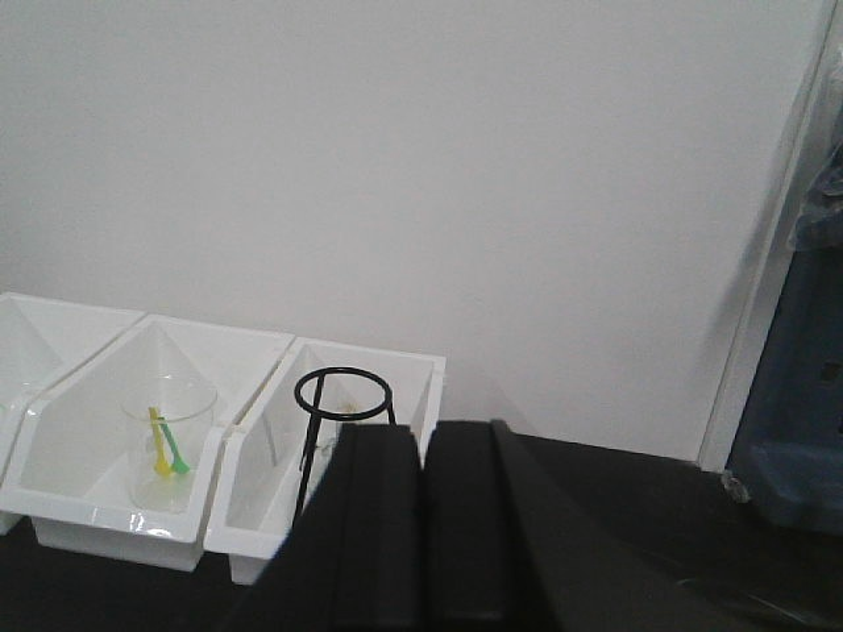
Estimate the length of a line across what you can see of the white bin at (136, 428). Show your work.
Real size ≈ 23.8 cm
Opposite edges: (85, 552), (183, 320)
Size in pixels = √((183 - 85)² + (552 - 320)²) = 252 px
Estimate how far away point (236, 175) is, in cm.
68.4
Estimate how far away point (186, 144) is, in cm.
67.9
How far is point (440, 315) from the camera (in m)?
0.71
